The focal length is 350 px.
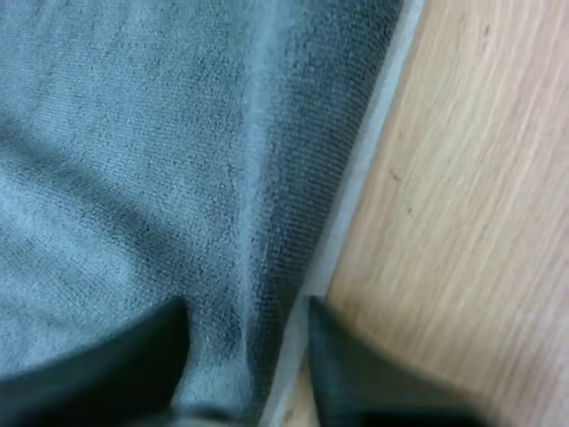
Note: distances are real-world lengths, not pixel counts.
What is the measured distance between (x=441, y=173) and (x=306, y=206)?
0.047 meters

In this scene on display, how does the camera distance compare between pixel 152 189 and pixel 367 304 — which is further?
pixel 152 189

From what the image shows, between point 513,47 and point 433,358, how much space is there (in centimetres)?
10.1

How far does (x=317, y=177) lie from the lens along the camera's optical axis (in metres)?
0.126

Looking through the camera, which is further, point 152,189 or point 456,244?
point 152,189

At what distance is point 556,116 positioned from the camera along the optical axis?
0.331ft

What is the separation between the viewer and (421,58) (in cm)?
11.7

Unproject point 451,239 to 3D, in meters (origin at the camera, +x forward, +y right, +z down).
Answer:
(0.110, 0.052, 0.007)

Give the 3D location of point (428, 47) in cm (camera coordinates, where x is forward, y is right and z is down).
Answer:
(11.6, 4.8, -5.8)

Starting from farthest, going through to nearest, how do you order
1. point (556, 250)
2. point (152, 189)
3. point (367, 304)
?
point (152, 189) → point (367, 304) → point (556, 250)

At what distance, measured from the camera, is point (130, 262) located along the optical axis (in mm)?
154

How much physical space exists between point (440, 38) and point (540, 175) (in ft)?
0.181

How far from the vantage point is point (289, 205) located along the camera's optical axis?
12.6cm

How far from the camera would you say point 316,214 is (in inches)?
5.00

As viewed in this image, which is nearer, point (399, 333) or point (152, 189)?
point (399, 333)

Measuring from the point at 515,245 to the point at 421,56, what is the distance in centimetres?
6.9

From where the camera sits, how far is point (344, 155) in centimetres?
12.6

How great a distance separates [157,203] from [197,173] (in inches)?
0.95

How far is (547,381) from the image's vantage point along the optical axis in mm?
96

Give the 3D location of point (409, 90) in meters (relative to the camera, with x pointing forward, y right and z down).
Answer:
(0.117, 0.041, -0.043)

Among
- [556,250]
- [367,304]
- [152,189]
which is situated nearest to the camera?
[556,250]

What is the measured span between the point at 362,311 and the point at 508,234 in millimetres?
52

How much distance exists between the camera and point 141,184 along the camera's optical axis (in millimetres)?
160
